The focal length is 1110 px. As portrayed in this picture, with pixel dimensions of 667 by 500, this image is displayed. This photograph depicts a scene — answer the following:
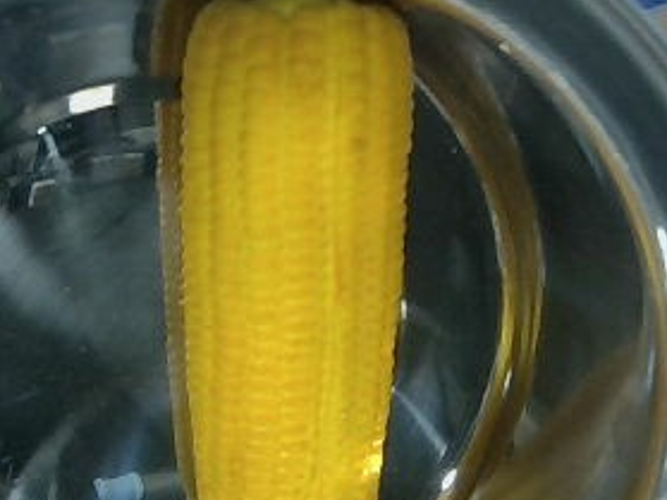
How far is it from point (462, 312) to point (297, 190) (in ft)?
0.286

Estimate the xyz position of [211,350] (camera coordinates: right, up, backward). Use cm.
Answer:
(-2.7, -2.2, -24.4)

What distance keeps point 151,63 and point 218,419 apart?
8.2 cm

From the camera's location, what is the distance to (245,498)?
0.824 ft

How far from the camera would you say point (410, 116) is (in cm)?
23.7

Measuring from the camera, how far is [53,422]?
0.305 meters

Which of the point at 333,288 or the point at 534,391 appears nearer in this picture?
the point at 333,288

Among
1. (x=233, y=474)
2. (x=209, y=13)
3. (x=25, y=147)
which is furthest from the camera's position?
(x=25, y=147)

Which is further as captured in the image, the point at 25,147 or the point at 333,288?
the point at 25,147

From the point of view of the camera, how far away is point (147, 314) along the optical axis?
0.993ft

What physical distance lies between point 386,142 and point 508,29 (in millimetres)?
42

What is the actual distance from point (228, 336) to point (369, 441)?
4.2cm

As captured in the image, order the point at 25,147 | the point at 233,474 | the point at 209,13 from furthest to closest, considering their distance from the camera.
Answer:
the point at 25,147
the point at 233,474
the point at 209,13

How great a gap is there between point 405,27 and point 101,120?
0.277 ft

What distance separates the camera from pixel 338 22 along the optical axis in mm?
219

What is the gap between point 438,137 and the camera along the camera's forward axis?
0.898ft

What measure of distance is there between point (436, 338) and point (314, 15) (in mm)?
113

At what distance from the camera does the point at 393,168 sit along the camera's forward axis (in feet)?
0.766

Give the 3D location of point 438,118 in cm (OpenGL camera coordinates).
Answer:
(2.6, 3.2, -26.9)

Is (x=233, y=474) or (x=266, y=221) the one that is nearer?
(x=266, y=221)

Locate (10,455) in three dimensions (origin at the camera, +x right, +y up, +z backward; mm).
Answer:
(-87, -55, -304)

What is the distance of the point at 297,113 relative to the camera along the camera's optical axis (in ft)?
0.728

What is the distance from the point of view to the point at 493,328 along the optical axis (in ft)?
0.969
